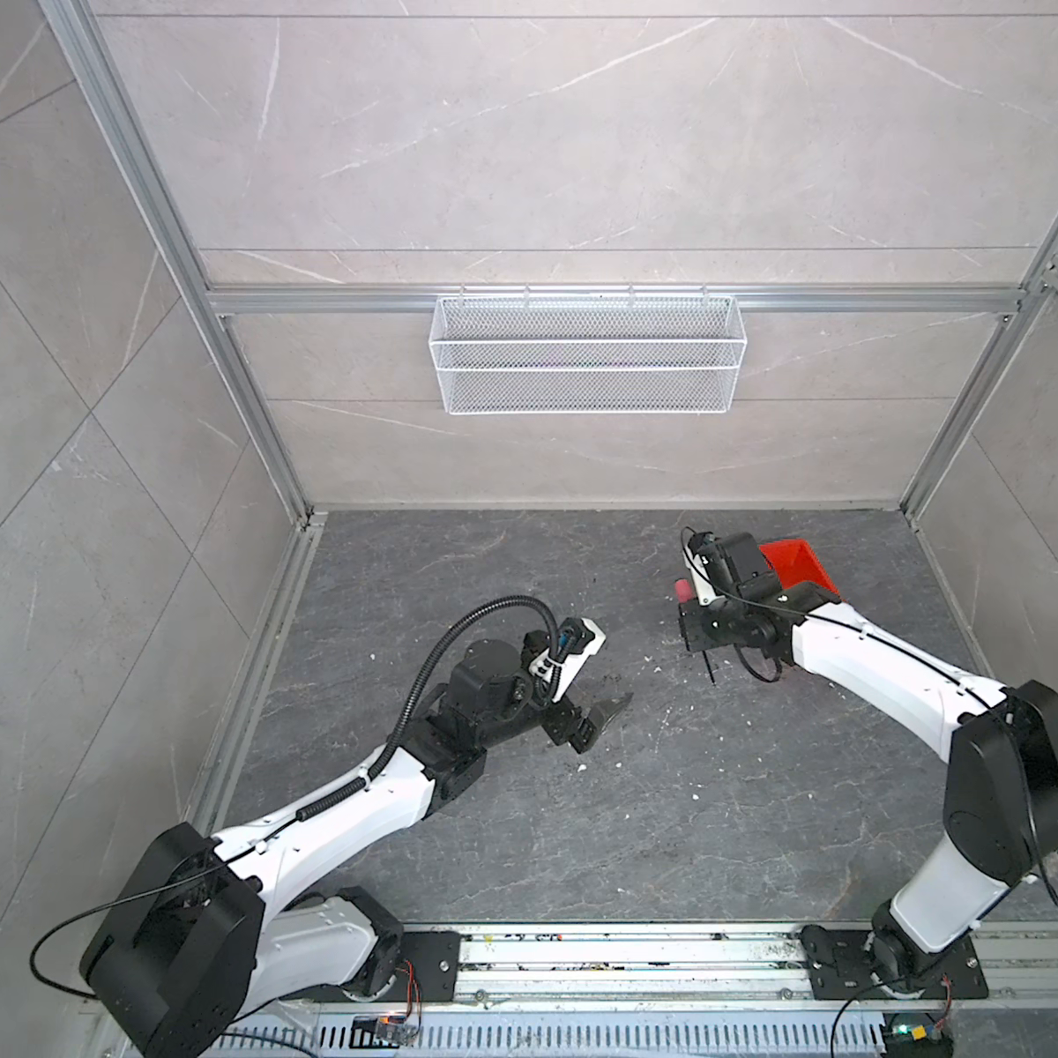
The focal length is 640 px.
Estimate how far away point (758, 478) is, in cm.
123.3
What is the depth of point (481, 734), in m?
0.66
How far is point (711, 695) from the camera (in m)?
0.98
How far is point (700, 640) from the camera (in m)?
0.82
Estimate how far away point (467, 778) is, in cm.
62.2
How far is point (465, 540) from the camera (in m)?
1.19
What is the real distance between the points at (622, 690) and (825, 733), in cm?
30.5
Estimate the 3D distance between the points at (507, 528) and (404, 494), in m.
0.23
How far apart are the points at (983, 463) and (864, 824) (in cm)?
63.6
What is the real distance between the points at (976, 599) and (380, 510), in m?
1.09
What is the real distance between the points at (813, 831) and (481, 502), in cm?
80.9
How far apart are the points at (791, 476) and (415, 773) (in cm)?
92.4
